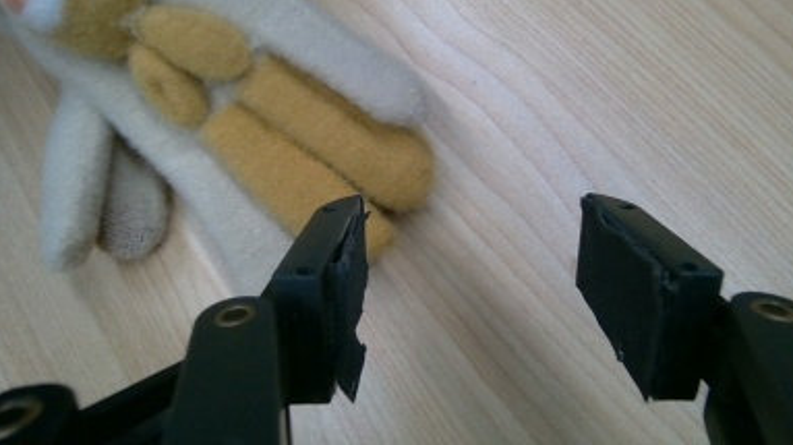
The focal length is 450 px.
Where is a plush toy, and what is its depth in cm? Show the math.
Location: (266, 108)
Opposite edges: (56, 115), (421, 115)
Apparent size = 421 - 56 = 365 px
Real size: about 13.1 cm
Distance = focal length * real size / apparent size = 450 * 13.1 / 365 = 16.2 cm
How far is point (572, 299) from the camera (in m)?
0.15
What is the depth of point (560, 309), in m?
0.15
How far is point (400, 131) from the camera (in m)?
0.15
